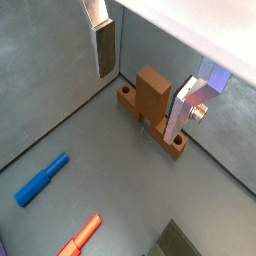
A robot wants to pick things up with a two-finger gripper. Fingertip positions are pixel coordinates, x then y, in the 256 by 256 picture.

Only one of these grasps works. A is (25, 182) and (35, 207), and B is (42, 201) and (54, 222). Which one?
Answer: A

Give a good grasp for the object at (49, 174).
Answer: [[39, 201], [45, 164]]

